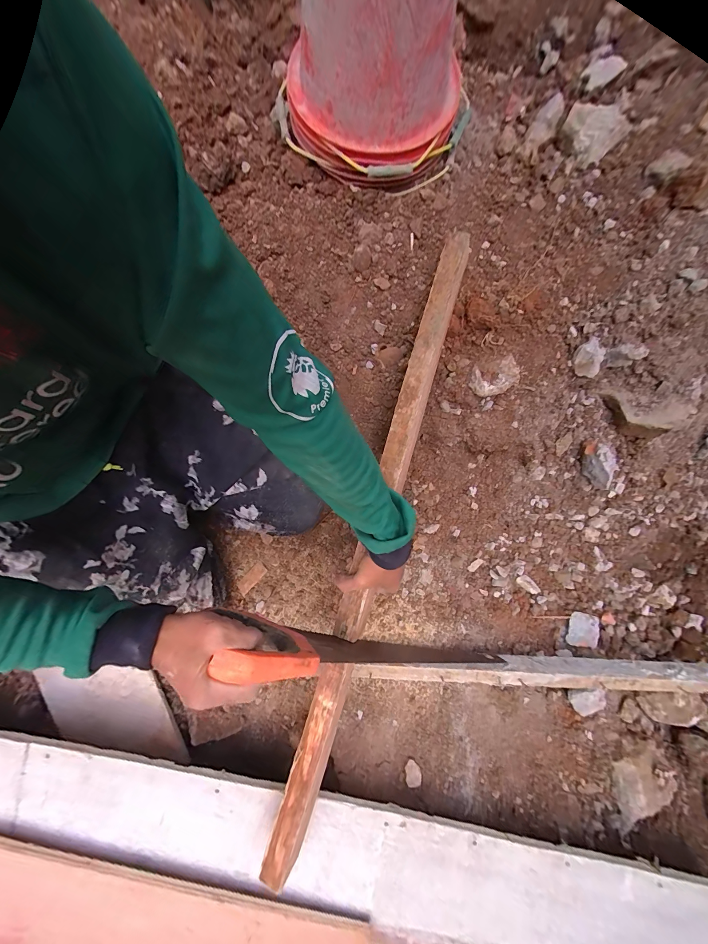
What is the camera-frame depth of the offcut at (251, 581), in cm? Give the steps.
Edge pixels: (264, 565), (238, 592)
True size across the view ~ 7.4 cm
Size in pixels = sqrt((264 - 238)**2 + (592 - 565)**2) = 37 px
Focal length ~ 310 px
Depth = focal length * true size / size in pixels = 310 * 7.4 / 37 = 62.0 cm
